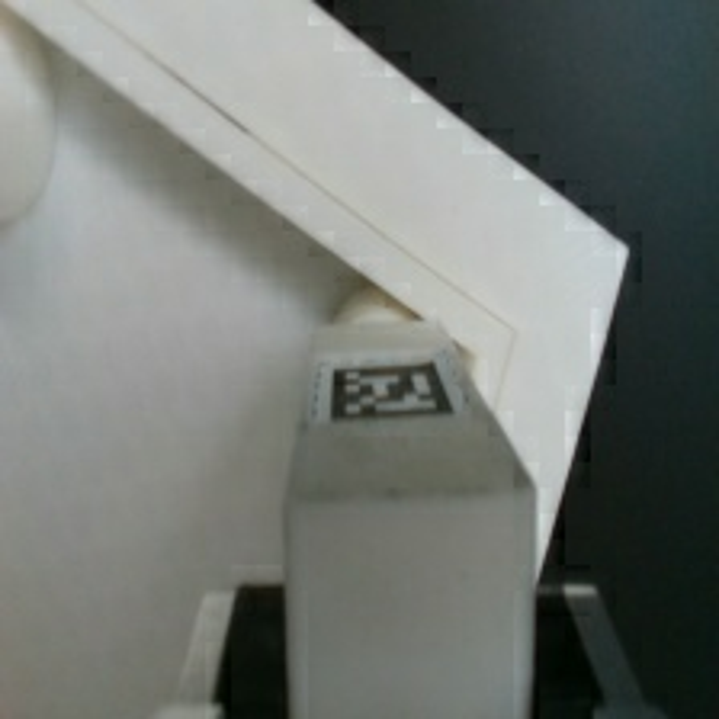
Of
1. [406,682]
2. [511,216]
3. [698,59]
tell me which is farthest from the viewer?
[698,59]

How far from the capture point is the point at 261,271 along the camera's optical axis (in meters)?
0.15

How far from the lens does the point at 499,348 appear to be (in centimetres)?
12.3

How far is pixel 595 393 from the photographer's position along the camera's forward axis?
153mm

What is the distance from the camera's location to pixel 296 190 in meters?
0.12

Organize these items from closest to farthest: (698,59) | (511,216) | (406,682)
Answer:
(406,682) < (511,216) < (698,59)

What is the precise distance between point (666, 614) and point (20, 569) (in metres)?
0.20

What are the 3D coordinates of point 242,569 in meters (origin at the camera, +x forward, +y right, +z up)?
(0.157, -0.038, -0.038)

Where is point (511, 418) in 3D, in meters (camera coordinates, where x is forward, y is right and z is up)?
(0.125, 0.036, -0.009)

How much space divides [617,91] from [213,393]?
0.414 feet

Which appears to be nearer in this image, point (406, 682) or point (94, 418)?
point (406, 682)

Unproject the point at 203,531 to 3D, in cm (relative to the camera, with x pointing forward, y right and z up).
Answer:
(15.6, -4.9, -3.1)

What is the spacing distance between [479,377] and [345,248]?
37 millimetres

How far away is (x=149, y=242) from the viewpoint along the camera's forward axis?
0.480ft

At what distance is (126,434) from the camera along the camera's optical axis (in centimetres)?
15.3

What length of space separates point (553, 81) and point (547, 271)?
4.0cm

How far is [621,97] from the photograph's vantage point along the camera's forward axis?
143 millimetres

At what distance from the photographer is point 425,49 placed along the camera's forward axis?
141mm

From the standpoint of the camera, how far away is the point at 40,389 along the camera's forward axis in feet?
0.50

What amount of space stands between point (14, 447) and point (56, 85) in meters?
0.06

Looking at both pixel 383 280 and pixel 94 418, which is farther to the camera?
pixel 94 418

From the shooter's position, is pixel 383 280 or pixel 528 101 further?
pixel 528 101
